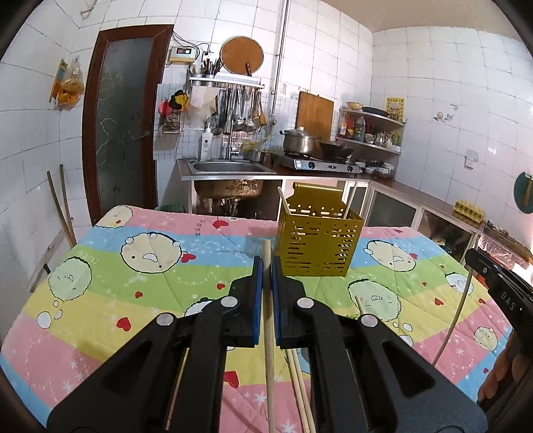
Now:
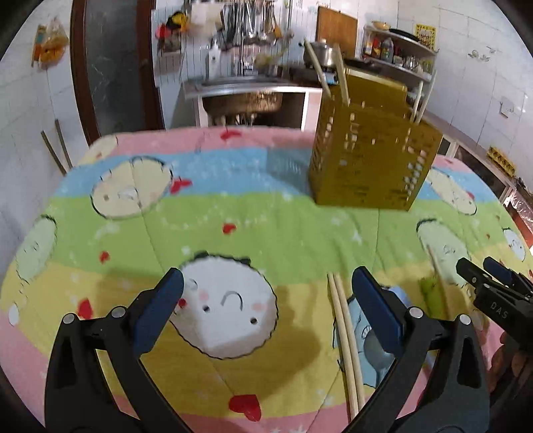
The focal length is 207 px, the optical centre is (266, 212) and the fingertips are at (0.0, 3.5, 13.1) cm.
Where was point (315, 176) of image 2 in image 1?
[277, 255]
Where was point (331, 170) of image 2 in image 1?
[284, 253]
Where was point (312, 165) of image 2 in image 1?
[276, 248]
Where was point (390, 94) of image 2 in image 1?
[330, 197]
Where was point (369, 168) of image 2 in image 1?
[309, 250]
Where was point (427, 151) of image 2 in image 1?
[352, 234]
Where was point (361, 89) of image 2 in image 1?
[307, 197]
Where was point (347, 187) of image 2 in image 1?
[296, 264]
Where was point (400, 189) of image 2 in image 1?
[334, 262]
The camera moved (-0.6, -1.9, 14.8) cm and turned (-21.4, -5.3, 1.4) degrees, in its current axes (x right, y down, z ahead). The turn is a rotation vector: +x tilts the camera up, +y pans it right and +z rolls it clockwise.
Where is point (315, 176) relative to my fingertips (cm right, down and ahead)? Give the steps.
Same point in image 1: (277, 255)
Lens distortion: too large to triangulate
Depth ≈ 25.3 cm
Right of the camera ≈ 6.2 cm
Down from the camera ≈ -4.5 cm
Offset = (right, down, depth) − fingertips = (6.2, -4.5, 25.3) − (0.0, 3.5, 13.1) = (6.2, -8.0, 12.2) cm
Between the fingers? no
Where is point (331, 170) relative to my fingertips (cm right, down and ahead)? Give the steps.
Same point in image 1: (284, 253)
Lens distortion: too large to triangulate
Depth ≈ 21.7 cm
Right of the camera ≈ 7.2 cm
Down from the camera ≈ -4.6 cm
Offset = (right, down, depth) − fingertips = (7.2, -4.6, 21.7) − (0.0, 3.5, 13.1) = (7.2, -8.1, 8.6) cm
Between the fingers? no
